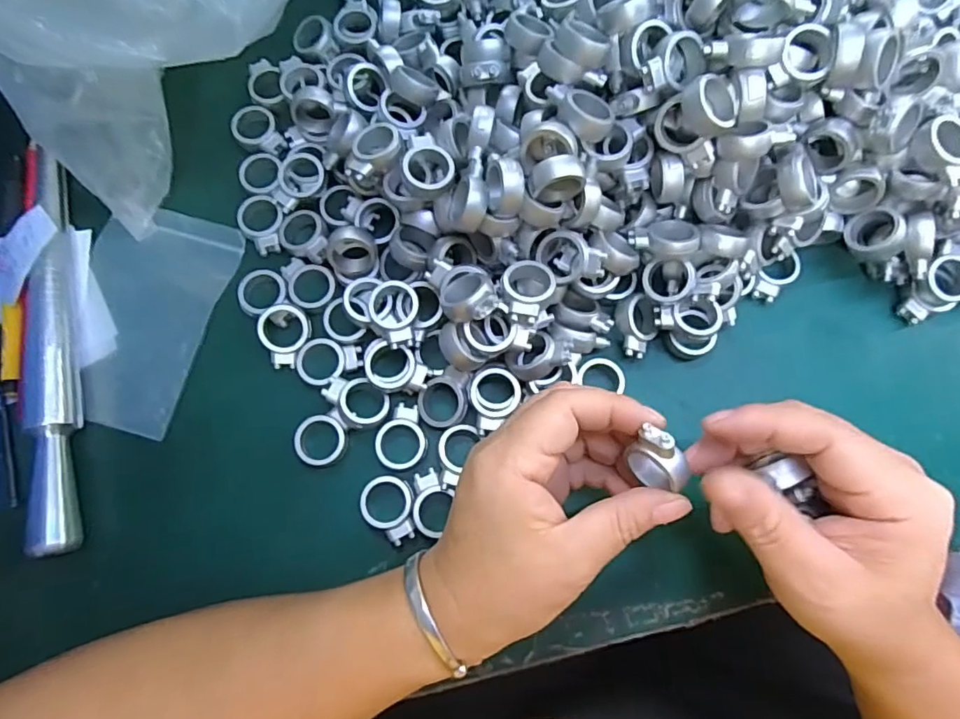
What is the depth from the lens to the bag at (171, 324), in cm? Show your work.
Opposite edges: (180, 212), (110, 426)
Physical size across the view ≈ 12.4 cm
Size in the image = √((180 - 110)² + (426 - 212)²) = 225 px
Focal length ≈ 540 px
Distance = focal length · physical size / size in the image = 540 · 12.4 / 225 = 29.8 cm
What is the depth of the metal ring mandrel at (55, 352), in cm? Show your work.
Opposite edges: (42, 151), (57, 554)
Physical size across the view ≈ 21.1 cm
Size in the image = √((57 - 42)² + (554 - 151)²) = 403 px
Distance = focal length · physical size / size in the image = 540 · 21.1 / 403 = 28.3 cm
